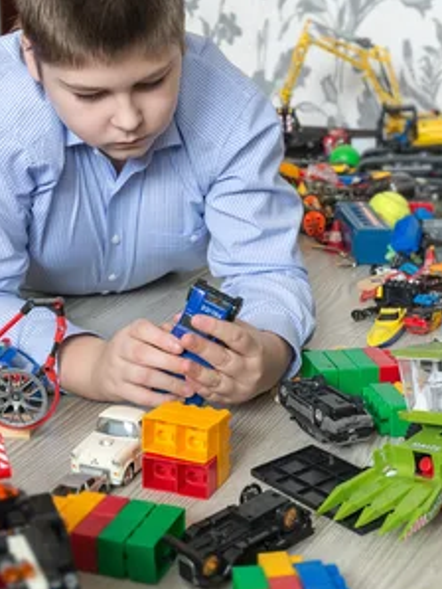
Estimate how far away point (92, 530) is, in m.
0.862
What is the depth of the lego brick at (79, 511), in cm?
89.2
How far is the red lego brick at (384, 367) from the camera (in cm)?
118.7
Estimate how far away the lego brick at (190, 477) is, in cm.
99.7
